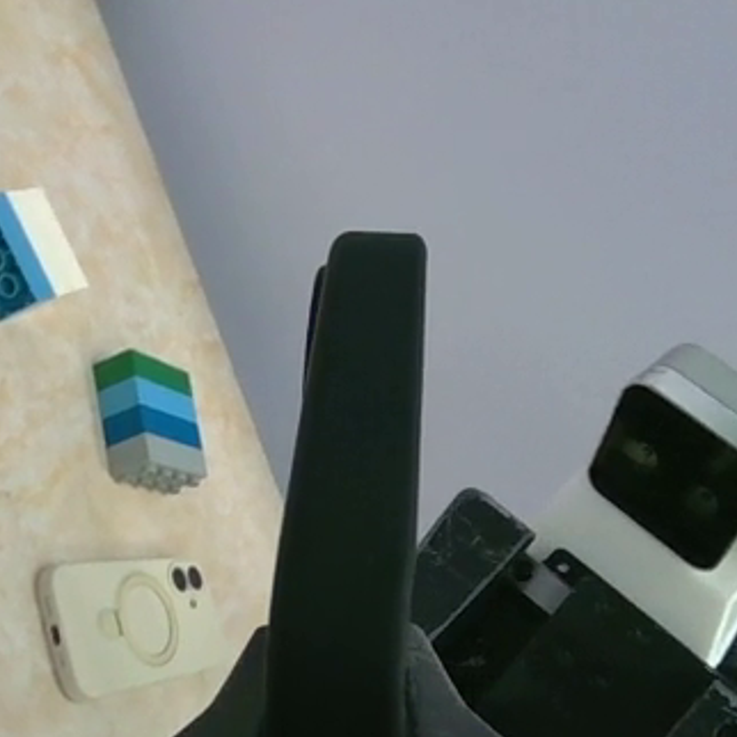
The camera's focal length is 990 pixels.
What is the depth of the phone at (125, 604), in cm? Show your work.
Actual span ≈ 7.2 cm
Edge pixels: (115, 562), (145, 682)
Apparent span = √((145 − 115)² + (682 − 562)²) = 124 px
Depth = focal length × actual span / apparent span = 990 × 7.2 / 124 = 57.5 cm
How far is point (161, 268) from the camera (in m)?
0.759
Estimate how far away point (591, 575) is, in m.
0.249
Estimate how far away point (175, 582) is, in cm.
62.8
